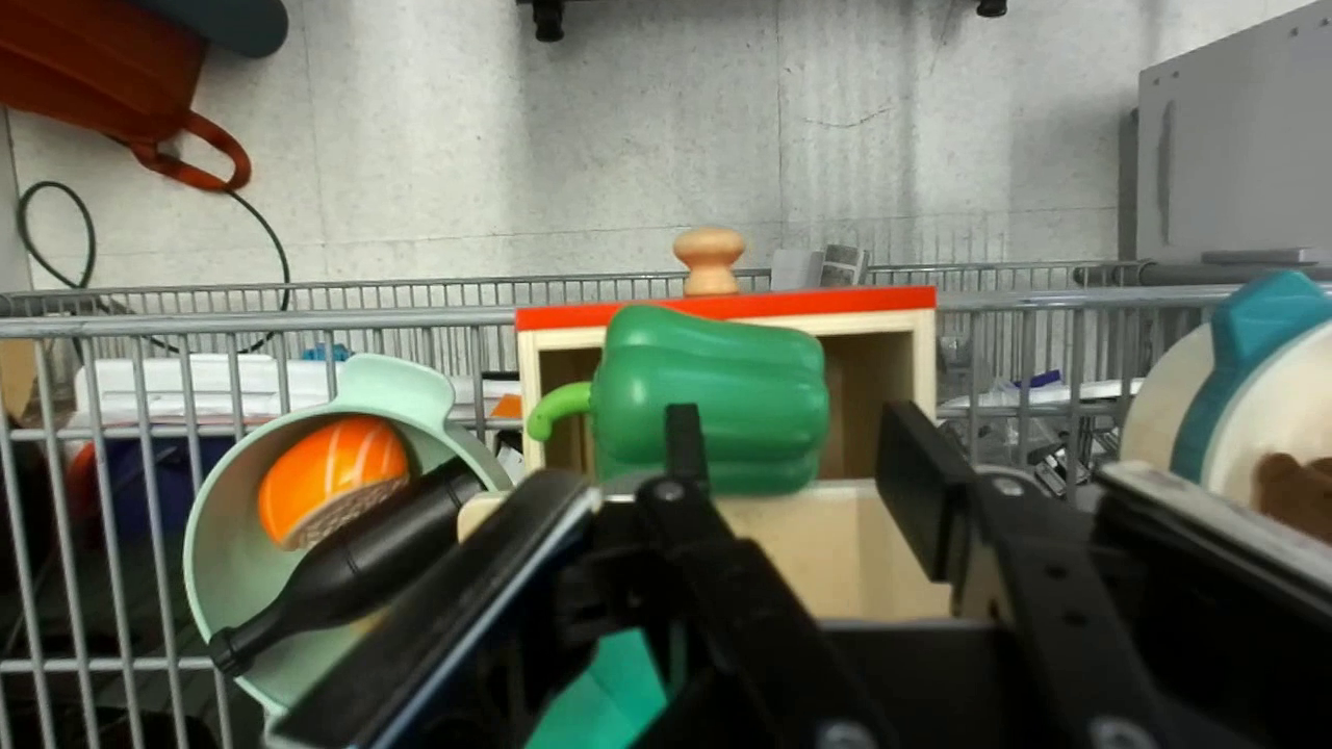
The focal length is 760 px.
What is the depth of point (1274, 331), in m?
0.24
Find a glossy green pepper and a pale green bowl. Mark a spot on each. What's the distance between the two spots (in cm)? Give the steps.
Glossy green pepper: at (733, 368), depth ≈ 18.1 cm
Pale green bowl: at (223, 541), depth ≈ 27.7 cm
Gap across the image ≈ 18.7 cm
Depth gap = 27.7 - 18.1 = 9.6 cm
Straight-line distance = √(gap across the image² + depth gap²) = √(18.7² + 9.6²) = 21.0 cm
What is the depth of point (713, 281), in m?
0.24
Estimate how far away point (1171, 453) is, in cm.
26.1
